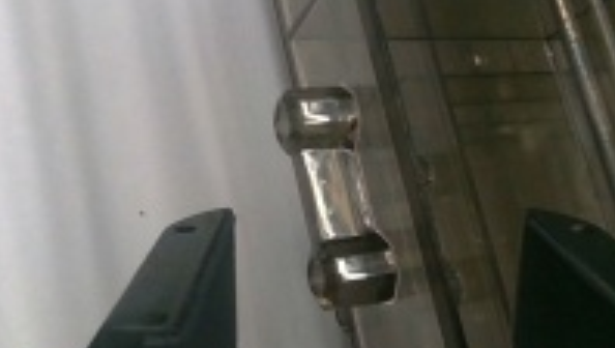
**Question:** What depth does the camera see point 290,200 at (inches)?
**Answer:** about 7.8 in

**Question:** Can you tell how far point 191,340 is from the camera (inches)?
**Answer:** about 2.9 in

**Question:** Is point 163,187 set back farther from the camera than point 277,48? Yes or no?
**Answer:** no

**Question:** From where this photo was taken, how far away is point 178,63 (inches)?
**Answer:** about 7.8 in

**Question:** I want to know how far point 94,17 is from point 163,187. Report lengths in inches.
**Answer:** about 2.1 in

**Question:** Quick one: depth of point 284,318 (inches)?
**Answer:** about 7.3 in

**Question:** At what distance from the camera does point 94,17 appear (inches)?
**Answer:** about 7.6 in

